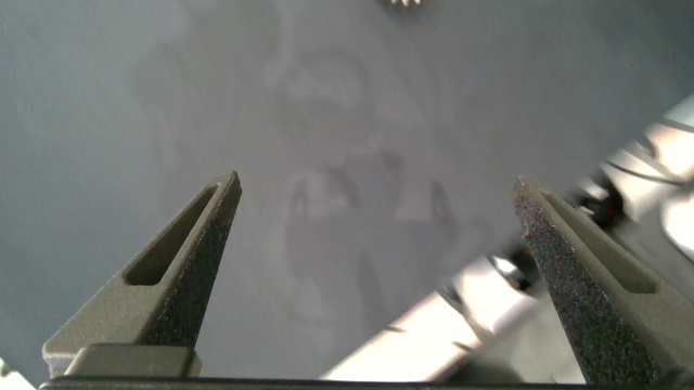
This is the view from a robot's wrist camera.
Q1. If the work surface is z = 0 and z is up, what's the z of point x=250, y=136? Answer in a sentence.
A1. Point x=250, y=136 is 0 millimetres above the work surface.

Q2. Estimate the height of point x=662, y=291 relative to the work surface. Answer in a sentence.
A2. Measured up from the work surface, point x=662, y=291 is at 206 millimetres.

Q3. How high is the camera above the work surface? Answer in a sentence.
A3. The camera is 279 millimetres above the work surface.

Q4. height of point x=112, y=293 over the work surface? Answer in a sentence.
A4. Point x=112, y=293 is 208 millimetres above the work surface.

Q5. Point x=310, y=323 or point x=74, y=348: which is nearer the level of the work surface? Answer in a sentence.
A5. The one that's lower is point x=310, y=323.

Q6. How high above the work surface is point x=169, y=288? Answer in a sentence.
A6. Relative to the work surface, the height of point x=169, y=288 is 206 millimetres.

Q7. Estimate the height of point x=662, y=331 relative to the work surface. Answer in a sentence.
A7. Relative to the work surface, the height of point x=662, y=331 is 216 millimetres.

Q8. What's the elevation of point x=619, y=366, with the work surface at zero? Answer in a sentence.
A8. Point x=619, y=366 is 212 millimetres above the work surface.

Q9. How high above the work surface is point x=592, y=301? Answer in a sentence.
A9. Point x=592, y=301 is 202 millimetres above the work surface.

